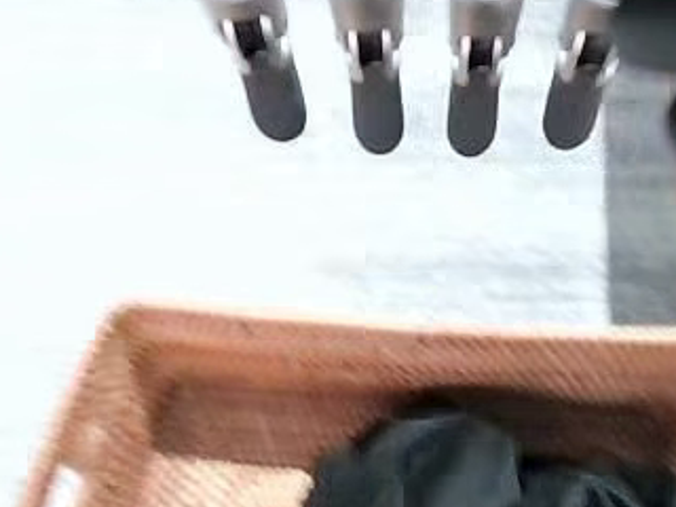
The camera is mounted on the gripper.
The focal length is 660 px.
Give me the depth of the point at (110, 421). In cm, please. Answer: 41.6 centimetres.
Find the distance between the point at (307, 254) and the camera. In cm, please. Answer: That's 61.2 centimetres.
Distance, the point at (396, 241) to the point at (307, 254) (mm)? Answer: My estimate is 81 millimetres.
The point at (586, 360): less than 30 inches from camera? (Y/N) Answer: Y.
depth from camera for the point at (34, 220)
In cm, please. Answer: 69.2 centimetres or so.
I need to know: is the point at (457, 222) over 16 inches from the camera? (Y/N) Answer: Y.
